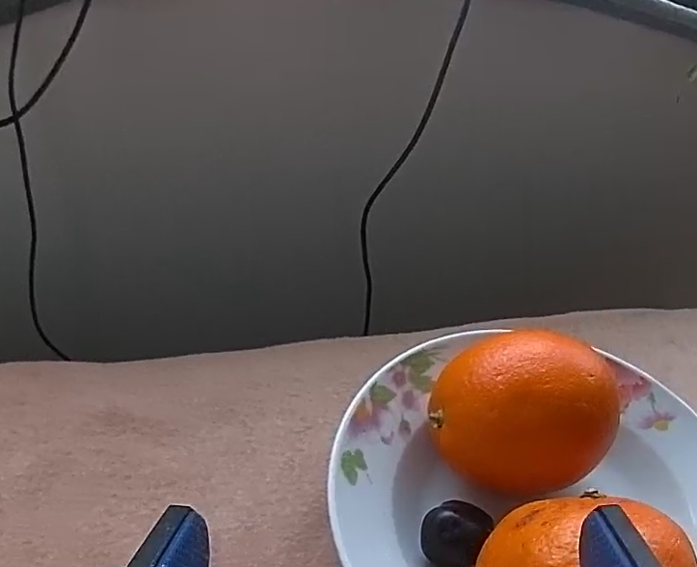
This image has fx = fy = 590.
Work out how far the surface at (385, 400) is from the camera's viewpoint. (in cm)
About 23.0 cm from the camera.

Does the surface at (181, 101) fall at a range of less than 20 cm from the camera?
No.

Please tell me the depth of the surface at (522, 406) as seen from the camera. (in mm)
It's about 194 mm away.

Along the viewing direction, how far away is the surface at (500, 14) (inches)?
Close to 14.2 in.

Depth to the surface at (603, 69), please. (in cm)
40.5 cm or so.

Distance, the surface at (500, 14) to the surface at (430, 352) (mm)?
Roughly 248 mm in a straight line.

